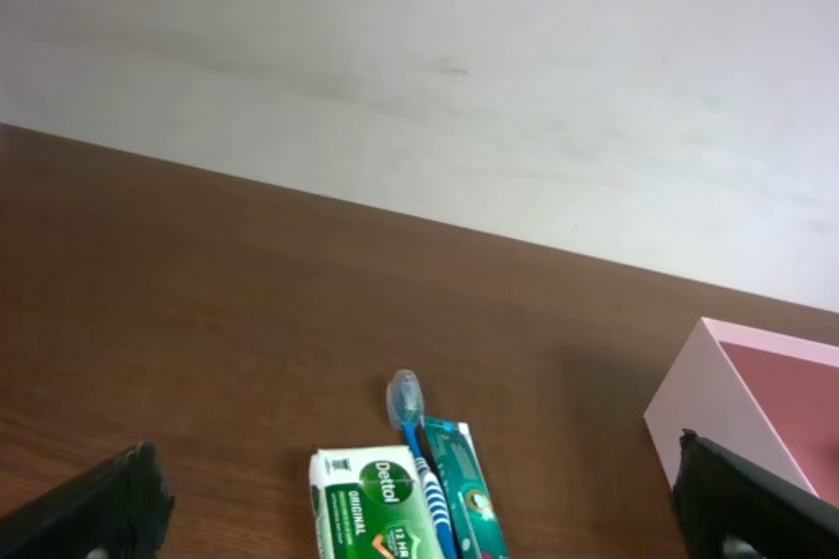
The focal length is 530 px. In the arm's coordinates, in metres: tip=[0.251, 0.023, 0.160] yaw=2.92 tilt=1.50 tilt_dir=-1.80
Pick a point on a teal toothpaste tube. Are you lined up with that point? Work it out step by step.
Teal toothpaste tube: pixel (477, 527)
Going straight down, the gripper lands: below the image
Offset right in the image ≈ 0.060 m
Offset up in the image ≈ 0.103 m
Image right, in the arm's axes = (cos(yaw), sin(yaw)) = (cos(2.92), sin(2.92)) = (-0.976, 0.220)
Image up, in the arm's axes = (-sin(yaw), cos(yaw)) = (-0.220, -0.976)
Move = offset right · image right + offset up · image up = 0.060 · (-0.976, 0.220) + 0.103 · (-0.220, -0.976) = (-0.081, -0.087) m
New position = tip + move = (0.251, 0.023) + (-0.081, -0.087) = (0.170, -0.064) m
Length of the move = √((-0.081)² + (-0.087)²) = 0.119 m
Lined up (within 0.02 m)? 0.119 ≥ 0.02, so no
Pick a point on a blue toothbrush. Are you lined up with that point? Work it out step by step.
Blue toothbrush: pixel (404, 389)
Going straight down, the gripper lands: below the image
Offset right in the image ≈ 0.018 m
Offset up in the image ≈ 0.192 m
Image right, in the arm's axes = (cos(yaw), sin(yaw)) = (cos(2.92), sin(2.92)) = (-0.976, 0.220)
Image up, in the arm's axes = (-sin(yaw), cos(yaw)) = (-0.220, -0.976)
Move = offset right · image right + offset up · image up = 0.018 · (-0.976, 0.220) + 0.192 · (-0.220, -0.976) = (-0.060, -0.183) m
New position = tip + move = (0.251, 0.023) + (-0.060, -0.183) = (0.191, -0.160) m
Length of the move = √((-0.060)² + (-0.183)²) = 0.193 m
Lined up (within 0.02 m)? 0.193 ≥ 0.02, so no
